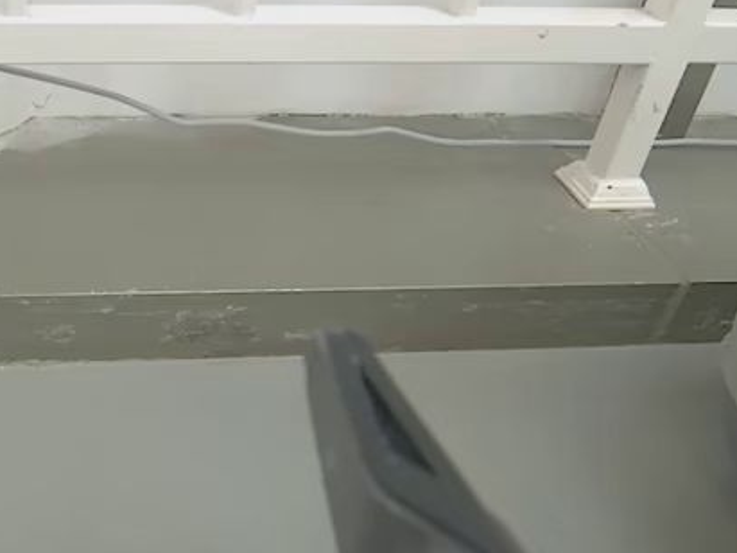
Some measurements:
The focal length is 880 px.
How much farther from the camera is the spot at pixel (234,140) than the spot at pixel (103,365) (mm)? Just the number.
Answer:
226
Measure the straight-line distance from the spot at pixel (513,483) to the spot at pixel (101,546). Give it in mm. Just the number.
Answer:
329
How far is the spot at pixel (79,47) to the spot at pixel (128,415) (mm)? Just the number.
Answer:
314
